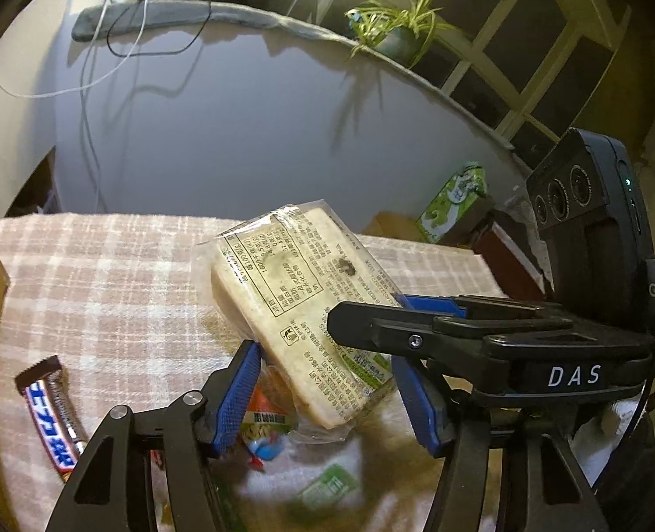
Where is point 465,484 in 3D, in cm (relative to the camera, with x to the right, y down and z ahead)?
(3.1, 4.8, 3.9)

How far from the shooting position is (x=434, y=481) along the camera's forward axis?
5.68 inches

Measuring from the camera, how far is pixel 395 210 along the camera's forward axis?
864 millimetres

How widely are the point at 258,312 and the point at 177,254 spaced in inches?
4.47

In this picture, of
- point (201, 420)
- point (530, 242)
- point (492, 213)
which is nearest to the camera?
point (201, 420)

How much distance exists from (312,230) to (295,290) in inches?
1.57

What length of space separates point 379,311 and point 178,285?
5.61 inches

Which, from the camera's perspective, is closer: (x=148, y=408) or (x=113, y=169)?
(x=148, y=408)

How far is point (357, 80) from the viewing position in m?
0.492

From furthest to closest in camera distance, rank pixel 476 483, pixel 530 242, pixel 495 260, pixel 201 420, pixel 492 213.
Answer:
pixel 530 242
pixel 492 213
pixel 495 260
pixel 201 420
pixel 476 483

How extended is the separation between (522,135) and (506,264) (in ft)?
5.296

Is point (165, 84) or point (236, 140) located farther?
point (236, 140)

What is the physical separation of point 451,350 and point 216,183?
649 mm

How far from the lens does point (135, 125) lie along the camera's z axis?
0.407 metres

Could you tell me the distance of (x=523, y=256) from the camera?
0.783 metres

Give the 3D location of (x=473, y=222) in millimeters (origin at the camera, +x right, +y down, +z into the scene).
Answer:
(520, -160, 855)

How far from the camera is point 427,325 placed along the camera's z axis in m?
0.089

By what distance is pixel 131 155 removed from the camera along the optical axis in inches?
17.83

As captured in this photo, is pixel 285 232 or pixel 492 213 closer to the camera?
pixel 285 232

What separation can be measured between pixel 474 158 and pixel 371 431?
2.934ft

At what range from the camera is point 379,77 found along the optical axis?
493mm

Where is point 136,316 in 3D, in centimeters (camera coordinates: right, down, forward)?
(-12.3, 3.2, 14.1)

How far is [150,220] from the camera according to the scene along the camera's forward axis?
192mm
